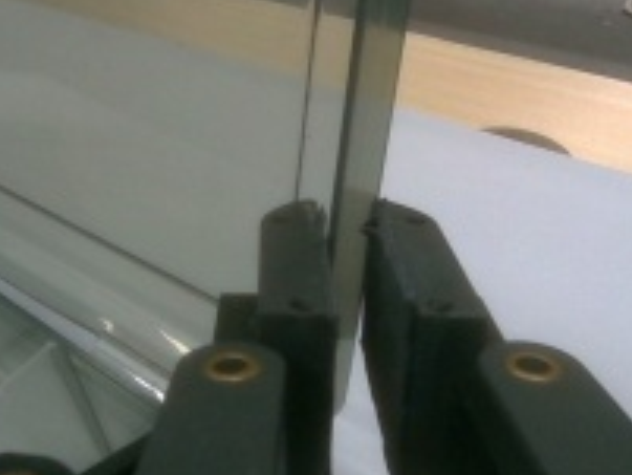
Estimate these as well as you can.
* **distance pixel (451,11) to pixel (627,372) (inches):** 70.4
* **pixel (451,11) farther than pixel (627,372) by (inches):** 64.8
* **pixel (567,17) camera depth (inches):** 69.6
